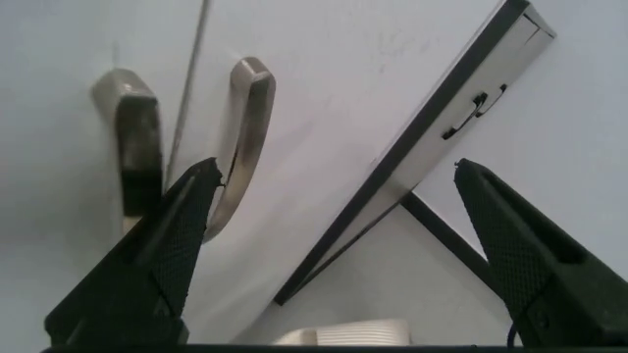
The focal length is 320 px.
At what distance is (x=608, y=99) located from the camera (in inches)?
28.88
